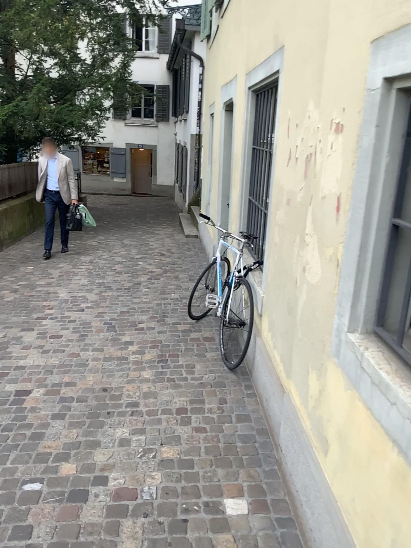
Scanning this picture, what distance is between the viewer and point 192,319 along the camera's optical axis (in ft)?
14.5

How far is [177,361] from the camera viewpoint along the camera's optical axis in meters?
3.55

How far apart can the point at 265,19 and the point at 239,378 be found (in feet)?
8.08

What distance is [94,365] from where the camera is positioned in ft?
11.3

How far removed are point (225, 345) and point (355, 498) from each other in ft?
7.20

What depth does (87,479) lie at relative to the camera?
7.38 ft

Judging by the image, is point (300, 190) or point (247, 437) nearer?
point (300, 190)

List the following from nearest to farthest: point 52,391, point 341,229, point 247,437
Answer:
1. point 341,229
2. point 247,437
3. point 52,391

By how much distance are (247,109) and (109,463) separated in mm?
3039

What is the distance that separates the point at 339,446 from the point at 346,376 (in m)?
0.24

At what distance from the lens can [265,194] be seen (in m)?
3.69

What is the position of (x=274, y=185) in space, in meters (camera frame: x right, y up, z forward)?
(0.40, 0.52, 2.72)

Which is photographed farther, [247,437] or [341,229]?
[247,437]

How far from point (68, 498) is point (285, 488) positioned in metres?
1.00

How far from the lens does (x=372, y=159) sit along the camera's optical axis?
56.3 inches

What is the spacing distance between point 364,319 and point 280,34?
184 centimetres

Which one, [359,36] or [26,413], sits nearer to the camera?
[359,36]

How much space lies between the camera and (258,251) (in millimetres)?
3838

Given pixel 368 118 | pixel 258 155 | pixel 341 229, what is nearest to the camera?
pixel 368 118

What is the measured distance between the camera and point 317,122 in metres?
1.85

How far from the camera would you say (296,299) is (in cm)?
220

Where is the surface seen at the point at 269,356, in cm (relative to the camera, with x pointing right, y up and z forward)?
(38, -48, 273)

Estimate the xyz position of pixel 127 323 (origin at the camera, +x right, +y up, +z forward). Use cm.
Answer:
(-72, -46, 431)
